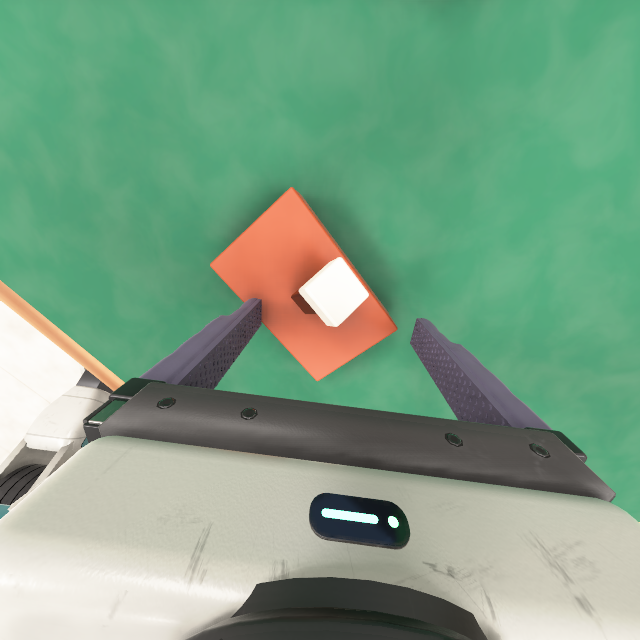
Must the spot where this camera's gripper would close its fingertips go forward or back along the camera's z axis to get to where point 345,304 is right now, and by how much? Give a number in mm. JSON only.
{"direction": "back", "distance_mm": 65}

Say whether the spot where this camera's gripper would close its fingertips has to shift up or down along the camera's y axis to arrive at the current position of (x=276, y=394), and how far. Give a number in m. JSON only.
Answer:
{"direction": "down", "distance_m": 0.089}

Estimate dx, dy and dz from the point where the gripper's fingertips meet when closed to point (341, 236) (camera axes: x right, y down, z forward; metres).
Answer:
(0.005, -0.078, 0.018)

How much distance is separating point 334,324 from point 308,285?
27mm

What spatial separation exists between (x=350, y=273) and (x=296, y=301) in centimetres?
6.2

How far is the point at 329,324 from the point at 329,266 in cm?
3.4

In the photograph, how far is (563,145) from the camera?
0.19m

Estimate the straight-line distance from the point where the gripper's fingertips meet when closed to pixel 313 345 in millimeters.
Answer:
31

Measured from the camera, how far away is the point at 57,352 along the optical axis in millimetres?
1244

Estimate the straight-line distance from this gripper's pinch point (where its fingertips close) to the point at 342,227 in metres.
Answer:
0.09

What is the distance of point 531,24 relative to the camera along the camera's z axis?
0.17 m

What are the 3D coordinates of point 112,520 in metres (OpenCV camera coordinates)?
(-0.036, 0.035, 0.043)

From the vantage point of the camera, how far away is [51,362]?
1269mm

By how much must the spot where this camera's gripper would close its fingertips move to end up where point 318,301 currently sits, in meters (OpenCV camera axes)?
(-0.015, -0.012, -0.071)

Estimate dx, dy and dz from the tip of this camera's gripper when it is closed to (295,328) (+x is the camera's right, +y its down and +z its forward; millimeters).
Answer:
(-36, 6, 5)

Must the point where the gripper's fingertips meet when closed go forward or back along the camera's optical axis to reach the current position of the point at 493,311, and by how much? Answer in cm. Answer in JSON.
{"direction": "forward", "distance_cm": 3.5}

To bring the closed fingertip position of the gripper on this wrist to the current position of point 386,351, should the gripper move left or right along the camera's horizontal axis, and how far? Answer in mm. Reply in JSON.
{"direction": "right", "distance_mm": 58}

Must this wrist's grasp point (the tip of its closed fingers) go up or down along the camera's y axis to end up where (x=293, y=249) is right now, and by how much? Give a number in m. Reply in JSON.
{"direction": "up", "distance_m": 0.056}

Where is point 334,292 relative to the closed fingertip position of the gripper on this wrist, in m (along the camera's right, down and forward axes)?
(-0.006, -0.017, -0.068)

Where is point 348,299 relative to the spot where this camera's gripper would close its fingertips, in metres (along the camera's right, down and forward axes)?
(0.002, -0.013, -0.065)
